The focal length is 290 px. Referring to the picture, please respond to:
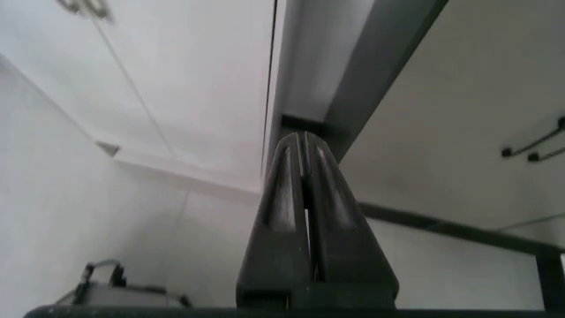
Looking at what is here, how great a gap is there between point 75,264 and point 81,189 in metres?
0.261

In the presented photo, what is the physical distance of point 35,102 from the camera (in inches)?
45.40

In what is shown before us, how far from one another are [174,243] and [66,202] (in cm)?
42.0

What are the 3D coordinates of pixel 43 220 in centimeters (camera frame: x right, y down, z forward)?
(-81.7, 21.4, 97.4)

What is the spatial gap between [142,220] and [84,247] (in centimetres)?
19.8

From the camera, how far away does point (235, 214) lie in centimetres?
101.1

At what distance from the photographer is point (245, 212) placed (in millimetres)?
1012

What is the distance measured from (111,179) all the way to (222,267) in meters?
0.524

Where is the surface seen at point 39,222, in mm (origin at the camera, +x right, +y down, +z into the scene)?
(-830, 219, 972)

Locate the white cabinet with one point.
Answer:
(177, 79)

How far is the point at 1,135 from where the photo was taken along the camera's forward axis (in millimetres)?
1111

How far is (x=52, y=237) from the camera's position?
95.3 centimetres

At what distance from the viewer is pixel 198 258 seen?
3.119 feet

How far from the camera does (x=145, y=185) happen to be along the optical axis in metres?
1.031

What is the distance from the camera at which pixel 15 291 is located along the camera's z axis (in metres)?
0.884
